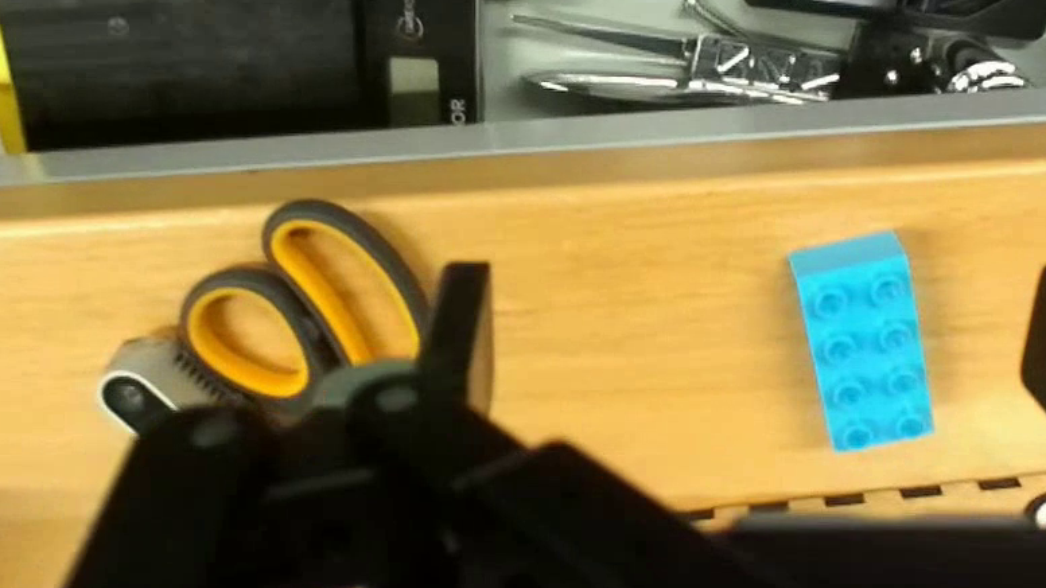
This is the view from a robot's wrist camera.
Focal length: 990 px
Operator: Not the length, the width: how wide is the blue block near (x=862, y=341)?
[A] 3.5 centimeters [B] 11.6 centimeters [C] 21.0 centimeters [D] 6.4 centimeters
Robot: A
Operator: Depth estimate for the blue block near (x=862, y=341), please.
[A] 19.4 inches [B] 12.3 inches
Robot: B
